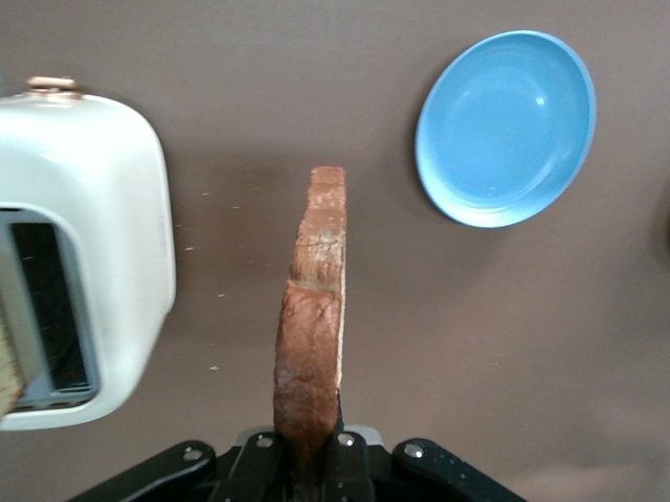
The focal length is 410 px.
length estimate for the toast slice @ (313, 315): 11.2 cm.
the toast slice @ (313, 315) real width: 1.8 cm.
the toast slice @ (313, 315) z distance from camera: 11.1 cm.
